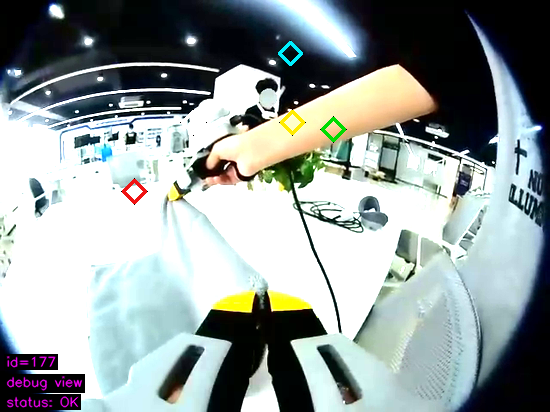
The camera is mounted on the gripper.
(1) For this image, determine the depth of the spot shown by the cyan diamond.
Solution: About 250.5 centimeters
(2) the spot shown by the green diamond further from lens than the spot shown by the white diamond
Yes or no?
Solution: No
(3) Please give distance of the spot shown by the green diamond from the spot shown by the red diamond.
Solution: About 100.3 centimeters
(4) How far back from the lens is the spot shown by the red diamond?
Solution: About 79.1 centimeters
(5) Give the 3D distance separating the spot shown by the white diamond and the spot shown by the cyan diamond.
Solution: About 366.3 centimeters
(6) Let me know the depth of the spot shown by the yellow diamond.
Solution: About 18.6 centimeters
